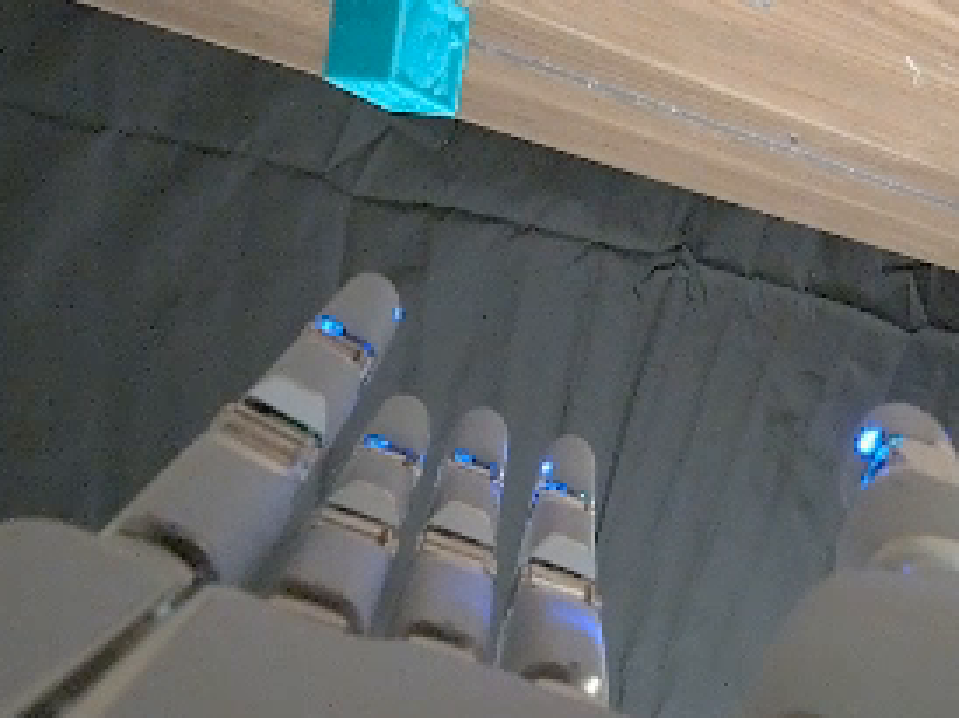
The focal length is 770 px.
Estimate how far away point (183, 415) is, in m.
0.850
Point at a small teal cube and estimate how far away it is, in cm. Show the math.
Location: (397, 19)
Edges: (329, 33), (465, 50)
Size in pixels = √((465 − 329)² + (50 − 33)²) = 137 px
Actual size ≈ 7.3 cm
Distance = focal length × actual size ÷ size in pixels = 770 × 7.3 ÷ 137 = 41.0 cm
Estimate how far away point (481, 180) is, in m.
0.857
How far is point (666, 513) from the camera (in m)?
1.094
